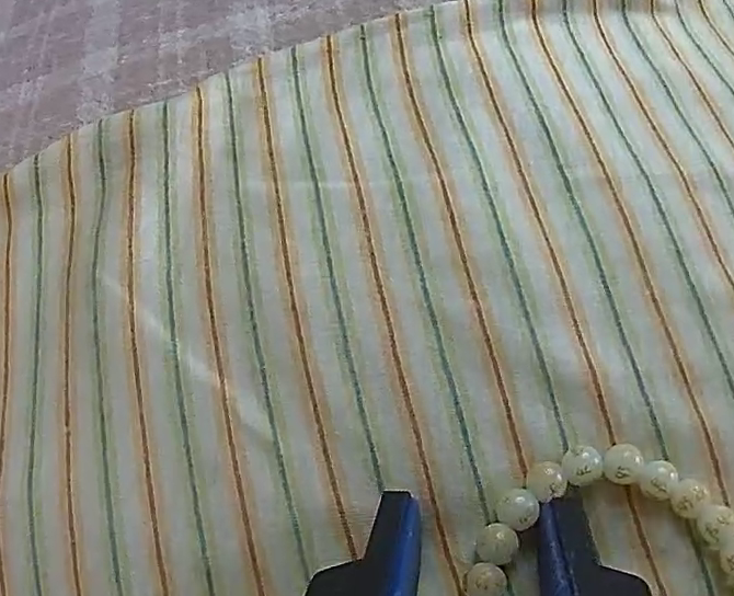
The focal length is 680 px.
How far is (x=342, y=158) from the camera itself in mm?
155

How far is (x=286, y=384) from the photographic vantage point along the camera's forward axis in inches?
5.13

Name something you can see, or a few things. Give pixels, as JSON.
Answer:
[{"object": "bead bracelet", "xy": [624, 463]}]

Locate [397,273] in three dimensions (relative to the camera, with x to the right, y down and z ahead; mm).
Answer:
(6, -5, 139)

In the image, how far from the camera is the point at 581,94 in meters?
0.158

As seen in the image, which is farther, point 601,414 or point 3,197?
point 3,197

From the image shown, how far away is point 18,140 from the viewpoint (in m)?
0.177

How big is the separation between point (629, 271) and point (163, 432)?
10.1 cm

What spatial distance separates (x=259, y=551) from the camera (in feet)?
0.379

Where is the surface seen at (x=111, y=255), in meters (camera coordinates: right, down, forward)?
(-0.060, -0.010, 0.150)

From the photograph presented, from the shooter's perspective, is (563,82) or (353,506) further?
(563,82)

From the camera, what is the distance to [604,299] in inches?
5.17

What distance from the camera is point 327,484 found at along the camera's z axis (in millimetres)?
120

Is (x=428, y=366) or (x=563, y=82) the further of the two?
(x=563, y=82)

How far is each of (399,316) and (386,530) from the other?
1.79 inches

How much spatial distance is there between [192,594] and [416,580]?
0.139 ft

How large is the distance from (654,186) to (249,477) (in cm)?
10.7

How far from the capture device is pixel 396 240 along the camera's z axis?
0.143 metres
